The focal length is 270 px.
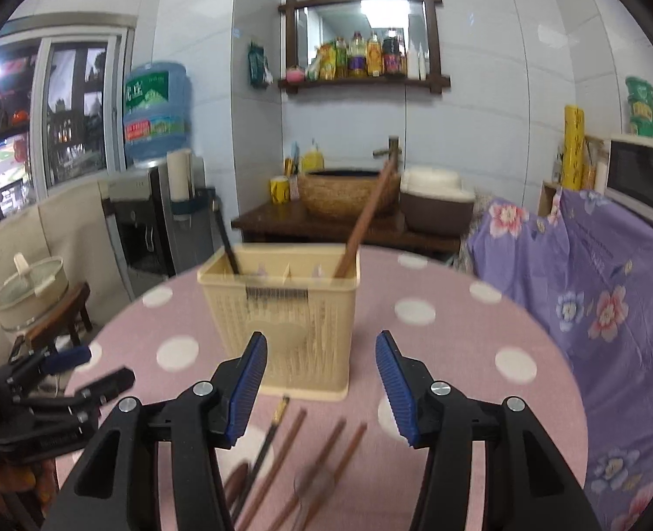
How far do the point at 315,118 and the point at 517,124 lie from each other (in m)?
0.96

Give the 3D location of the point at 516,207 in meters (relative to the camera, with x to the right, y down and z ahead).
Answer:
(0.582, -0.180, 0.653)

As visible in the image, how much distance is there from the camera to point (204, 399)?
0.07 metres

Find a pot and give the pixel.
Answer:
(30, 293)

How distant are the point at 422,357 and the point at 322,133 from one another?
3.689 ft

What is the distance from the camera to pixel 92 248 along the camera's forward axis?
77.4 centimetres

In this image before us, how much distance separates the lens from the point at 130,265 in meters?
0.94

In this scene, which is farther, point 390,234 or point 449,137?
point 449,137

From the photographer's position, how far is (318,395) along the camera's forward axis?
0.28 meters

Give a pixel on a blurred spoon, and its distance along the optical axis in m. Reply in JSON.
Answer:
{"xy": [314, 482], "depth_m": 0.185}

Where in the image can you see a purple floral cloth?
(604,302)

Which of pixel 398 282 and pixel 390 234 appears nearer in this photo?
pixel 398 282

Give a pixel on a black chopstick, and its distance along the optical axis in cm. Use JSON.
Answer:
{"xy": [265, 449], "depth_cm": 21.5}

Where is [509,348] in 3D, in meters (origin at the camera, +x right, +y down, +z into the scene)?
(0.281, 0.125, 0.325)

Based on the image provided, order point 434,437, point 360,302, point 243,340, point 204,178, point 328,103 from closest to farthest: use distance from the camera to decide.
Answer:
point 434,437 < point 243,340 < point 360,302 < point 204,178 < point 328,103

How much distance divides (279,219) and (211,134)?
44.8 cm

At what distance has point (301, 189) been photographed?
904 mm

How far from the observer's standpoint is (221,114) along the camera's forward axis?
0.84 metres

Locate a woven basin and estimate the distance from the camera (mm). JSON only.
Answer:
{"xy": [347, 193], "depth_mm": 814}

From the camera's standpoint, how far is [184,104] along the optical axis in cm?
81.9

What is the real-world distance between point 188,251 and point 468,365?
1.01 m

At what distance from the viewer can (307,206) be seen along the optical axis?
93.3cm
